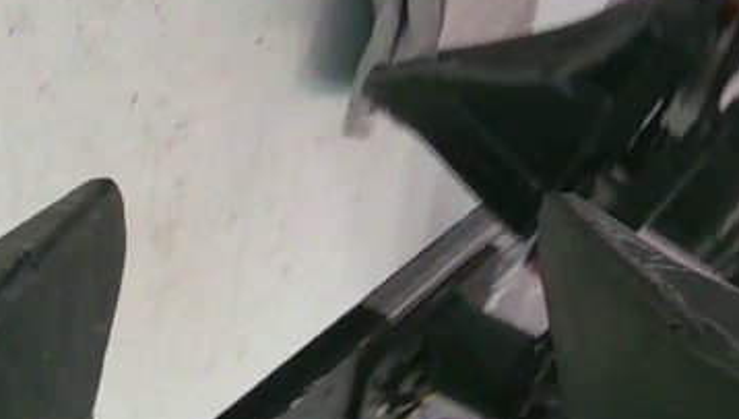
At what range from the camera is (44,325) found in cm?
10.8

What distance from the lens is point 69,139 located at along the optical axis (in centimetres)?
23.6

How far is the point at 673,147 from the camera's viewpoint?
24.2cm

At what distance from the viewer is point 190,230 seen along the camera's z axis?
1.008 feet

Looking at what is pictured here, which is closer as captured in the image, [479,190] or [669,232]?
[669,232]

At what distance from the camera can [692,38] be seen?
0.239 meters

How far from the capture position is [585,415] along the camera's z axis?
127mm

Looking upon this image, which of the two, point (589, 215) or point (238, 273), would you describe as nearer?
point (589, 215)

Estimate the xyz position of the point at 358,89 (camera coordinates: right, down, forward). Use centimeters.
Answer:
(-0.5, -5.1, 36.9)

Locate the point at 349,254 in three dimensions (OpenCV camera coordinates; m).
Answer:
(-0.010, 0.021, 0.442)

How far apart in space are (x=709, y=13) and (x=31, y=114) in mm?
184

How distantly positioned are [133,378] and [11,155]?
0.383 ft

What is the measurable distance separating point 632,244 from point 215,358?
0.266 meters

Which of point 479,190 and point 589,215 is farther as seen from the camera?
point 479,190

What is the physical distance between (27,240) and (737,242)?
20.7cm

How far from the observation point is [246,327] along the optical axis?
0.374m

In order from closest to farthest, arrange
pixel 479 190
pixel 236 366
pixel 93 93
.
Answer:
1. pixel 93 93
2. pixel 479 190
3. pixel 236 366

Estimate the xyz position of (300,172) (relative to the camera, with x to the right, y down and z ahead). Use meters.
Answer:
(-0.029, -0.016, 0.364)

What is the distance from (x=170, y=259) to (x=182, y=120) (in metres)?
0.052

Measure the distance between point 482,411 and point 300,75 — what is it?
0.999 feet

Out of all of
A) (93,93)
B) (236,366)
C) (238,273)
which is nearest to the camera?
(93,93)

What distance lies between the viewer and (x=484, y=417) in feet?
1.855

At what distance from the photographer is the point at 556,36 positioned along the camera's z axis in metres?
0.290
